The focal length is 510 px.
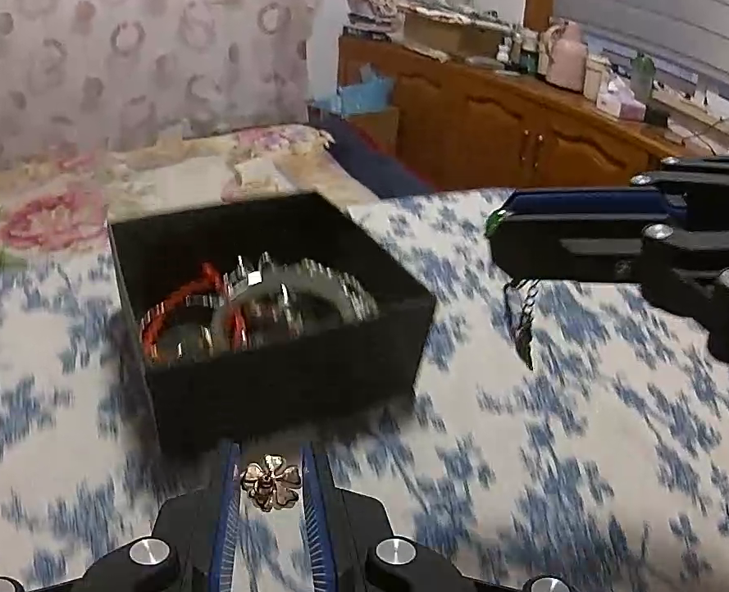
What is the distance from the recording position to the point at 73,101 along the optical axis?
1638 mm

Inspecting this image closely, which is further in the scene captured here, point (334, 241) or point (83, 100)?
point (83, 100)

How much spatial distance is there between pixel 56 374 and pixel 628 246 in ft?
0.848

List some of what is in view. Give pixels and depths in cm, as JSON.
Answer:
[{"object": "wooden sideboard", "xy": [518, 134], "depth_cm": 153.4}, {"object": "small gold flower brooch", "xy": [271, 481], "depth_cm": 12.4}, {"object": "black box", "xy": [274, 311], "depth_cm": 26.5}]

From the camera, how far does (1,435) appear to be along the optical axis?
186 millimetres

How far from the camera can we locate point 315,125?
5.055 ft

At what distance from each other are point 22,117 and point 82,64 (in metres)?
0.316

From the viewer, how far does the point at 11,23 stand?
4.343ft

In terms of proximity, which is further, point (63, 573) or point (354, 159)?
point (354, 159)

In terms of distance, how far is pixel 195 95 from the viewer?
1929 mm

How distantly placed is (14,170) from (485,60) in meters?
1.586

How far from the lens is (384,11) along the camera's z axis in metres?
1.973

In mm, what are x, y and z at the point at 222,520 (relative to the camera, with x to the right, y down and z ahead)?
(-26, 43, 86)

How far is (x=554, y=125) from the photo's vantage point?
4.664ft

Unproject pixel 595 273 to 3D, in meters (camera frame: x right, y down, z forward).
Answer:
(0.060, -0.006, 0.121)

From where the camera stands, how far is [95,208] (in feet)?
3.219

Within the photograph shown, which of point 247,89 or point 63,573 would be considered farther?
point 247,89

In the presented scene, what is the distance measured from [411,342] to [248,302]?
0.303 feet
